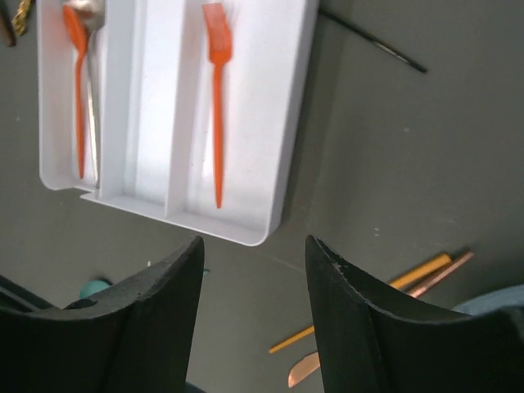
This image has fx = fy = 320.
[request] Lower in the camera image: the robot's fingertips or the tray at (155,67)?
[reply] the robot's fingertips
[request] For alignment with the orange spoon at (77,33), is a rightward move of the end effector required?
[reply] no
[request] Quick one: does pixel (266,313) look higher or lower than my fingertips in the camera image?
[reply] lower
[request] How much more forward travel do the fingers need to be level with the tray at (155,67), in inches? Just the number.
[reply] 9
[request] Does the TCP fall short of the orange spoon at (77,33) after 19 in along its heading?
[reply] no
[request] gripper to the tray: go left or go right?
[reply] left
